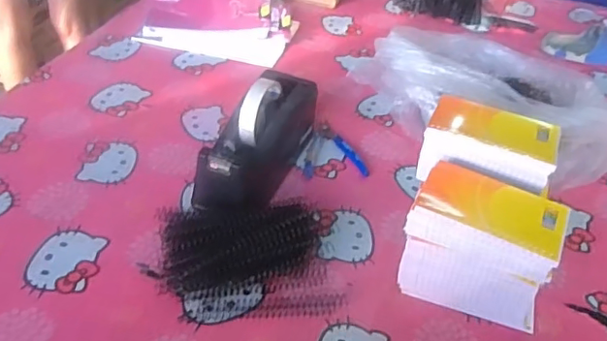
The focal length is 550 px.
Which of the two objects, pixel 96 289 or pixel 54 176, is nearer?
pixel 96 289

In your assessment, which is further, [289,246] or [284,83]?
[284,83]

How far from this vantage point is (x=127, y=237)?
0.638 meters

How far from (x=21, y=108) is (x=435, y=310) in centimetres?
63.5

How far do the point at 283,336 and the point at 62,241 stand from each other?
0.270 meters

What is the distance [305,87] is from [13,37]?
1402 millimetres

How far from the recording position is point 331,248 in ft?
2.085

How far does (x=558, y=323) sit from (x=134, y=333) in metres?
0.428

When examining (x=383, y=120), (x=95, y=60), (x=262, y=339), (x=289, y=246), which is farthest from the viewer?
(x=95, y=60)

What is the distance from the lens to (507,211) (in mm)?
514

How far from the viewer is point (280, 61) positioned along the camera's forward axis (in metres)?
0.930

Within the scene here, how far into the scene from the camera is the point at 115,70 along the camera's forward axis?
2.953ft

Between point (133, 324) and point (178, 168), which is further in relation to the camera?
point (178, 168)

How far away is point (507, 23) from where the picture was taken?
111.5 centimetres

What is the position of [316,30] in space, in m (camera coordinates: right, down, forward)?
(0.026, -0.268, 1.039)

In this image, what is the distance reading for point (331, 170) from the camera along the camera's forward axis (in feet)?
2.430

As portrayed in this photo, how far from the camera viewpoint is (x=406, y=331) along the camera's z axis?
565 mm

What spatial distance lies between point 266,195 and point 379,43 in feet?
1.029

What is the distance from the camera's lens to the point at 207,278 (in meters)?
0.583

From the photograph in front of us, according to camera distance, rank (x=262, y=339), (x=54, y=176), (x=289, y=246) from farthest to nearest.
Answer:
1. (x=54, y=176)
2. (x=289, y=246)
3. (x=262, y=339)

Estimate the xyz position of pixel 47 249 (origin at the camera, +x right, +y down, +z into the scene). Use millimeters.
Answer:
(-275, 84, 618)

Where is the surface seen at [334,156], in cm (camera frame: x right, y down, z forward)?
(4.3, -2.1, 75.9)

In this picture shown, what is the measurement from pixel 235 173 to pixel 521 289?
0.314 metres
